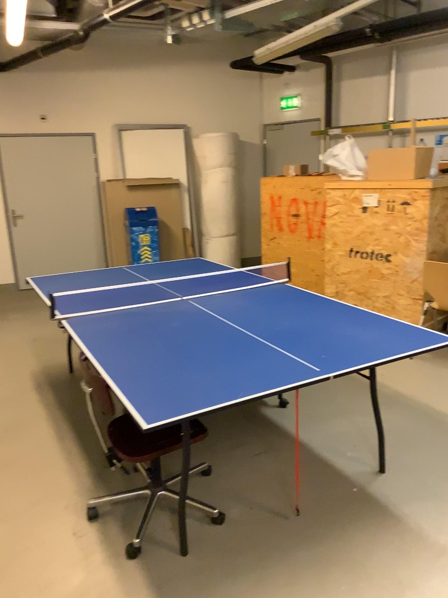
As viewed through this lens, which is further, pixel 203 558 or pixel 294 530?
pixel 294 530

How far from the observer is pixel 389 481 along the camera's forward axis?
97.2 inches

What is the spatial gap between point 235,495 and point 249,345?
29.3 inches

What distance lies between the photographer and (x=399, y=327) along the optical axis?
2504 mm

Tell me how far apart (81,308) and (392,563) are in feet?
6.40

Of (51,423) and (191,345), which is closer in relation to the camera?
(191,345)

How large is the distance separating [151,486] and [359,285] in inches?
116

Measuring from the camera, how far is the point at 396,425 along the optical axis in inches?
118

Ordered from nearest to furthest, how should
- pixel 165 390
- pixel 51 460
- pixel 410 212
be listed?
pixel 165 390
pixel 51 460
pixel 410 212

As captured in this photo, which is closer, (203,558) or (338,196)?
(203,558)

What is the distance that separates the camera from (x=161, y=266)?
13.3 ft

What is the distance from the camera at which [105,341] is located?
2354 millimetres

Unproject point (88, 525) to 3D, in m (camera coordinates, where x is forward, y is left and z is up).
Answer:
(2.23, 0.61, -1.05)

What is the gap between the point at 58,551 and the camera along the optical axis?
2.09 meters

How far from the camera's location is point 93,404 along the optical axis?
3.07m

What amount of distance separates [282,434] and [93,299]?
138 centimetres

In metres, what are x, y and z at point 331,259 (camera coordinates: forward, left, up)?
(4.80, -1.05, 0.32)

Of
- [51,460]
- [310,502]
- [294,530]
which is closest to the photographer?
[294,530]

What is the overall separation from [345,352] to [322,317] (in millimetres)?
510

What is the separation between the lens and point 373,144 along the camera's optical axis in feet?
14.3

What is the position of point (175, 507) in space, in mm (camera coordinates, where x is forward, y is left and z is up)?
(2207, 214, -955)

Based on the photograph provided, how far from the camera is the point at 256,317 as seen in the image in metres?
2.68

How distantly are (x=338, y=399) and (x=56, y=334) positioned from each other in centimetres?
280
